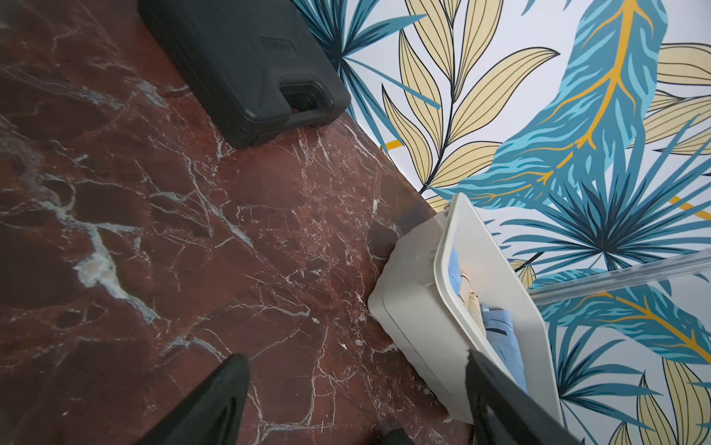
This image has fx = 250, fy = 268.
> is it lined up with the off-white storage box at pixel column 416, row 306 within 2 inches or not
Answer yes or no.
No.
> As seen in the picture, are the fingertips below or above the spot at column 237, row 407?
Above.
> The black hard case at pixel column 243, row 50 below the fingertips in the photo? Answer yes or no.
No.
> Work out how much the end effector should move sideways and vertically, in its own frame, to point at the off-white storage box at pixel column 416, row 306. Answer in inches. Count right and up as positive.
[2.9, -5.2]
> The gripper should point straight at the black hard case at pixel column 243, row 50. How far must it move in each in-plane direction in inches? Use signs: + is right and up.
[-5.2, 4.9]
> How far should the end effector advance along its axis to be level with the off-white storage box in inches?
6.3
